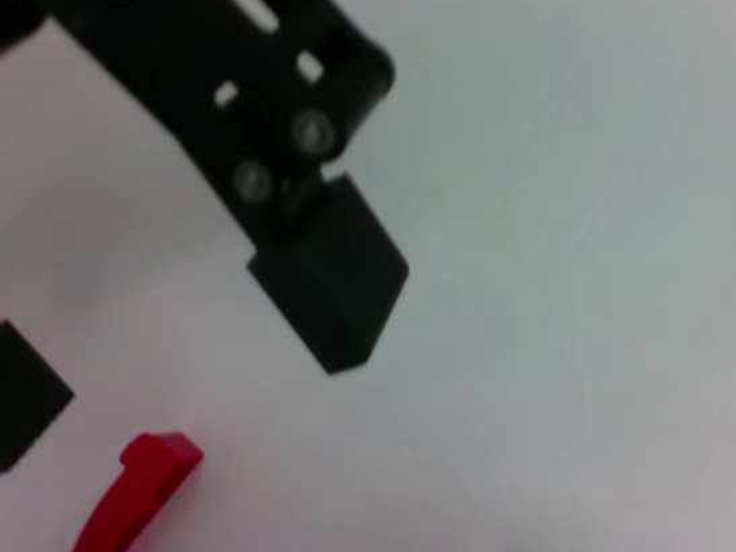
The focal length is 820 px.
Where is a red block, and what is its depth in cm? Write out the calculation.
Position in the image: (141, 488)
Endpoints: (113, 481), (155, 516)
Apparent span = √((155 − 113)² + (516 − 481)²) = 55 px
Physical span ≈ 1.4 cm
Depth = focal length × physical span / apparent span = 820 × 1.4 / 55 = 20.9 cm
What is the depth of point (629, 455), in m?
0.20
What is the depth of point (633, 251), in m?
0.21
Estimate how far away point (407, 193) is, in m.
0.22
